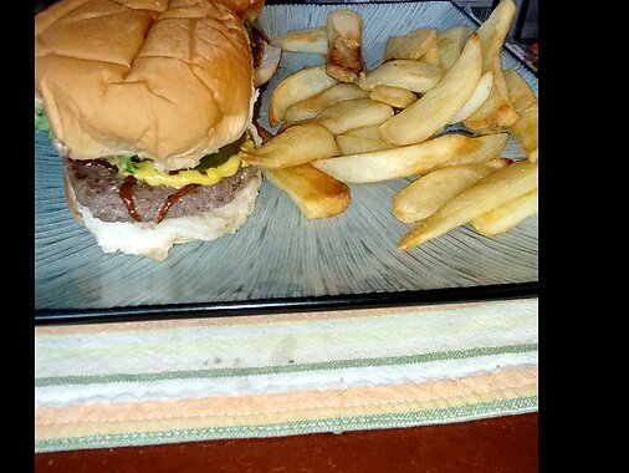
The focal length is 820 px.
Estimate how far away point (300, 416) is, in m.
0.28
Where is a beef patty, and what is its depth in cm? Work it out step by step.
Location: (144, 196)
Edge pixels: (72, 191), (236, 196)
Size in the image = sqrt((236 - 72)**2 + (196 - 191)**2) = 164 px
Real size ~ 8.3 cm
Distance from the camera = focal length * real size / size in the image = 820 * 8.3 / 164 = 41.5 cm
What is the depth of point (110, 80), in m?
0.39
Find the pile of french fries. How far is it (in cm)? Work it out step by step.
Location: (405, 127)
Edge pixels: (269, 107), (538, 143)
Size in the image = sqrt((538 - 269)**2 + (143 - 107)**2) = 271 px
Real size ~ 15.0 cm
Distance from the camera = focal length * real size / size in the image = 820 * 15.0 / 271 = 45.4 cm
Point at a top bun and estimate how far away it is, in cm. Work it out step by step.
Location: (143, 72)
Edge pixels: (32, 56), (252, 87)
Size in the image = sqrt((252 - 32)**2 + (87 - 56)**2) = 222 px
Real size ~ 10.9 cm
Distance from the camera = focal length * real size / size in the image = 820 * 10.9 / 222 = 40.3 cm
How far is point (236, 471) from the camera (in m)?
0.26
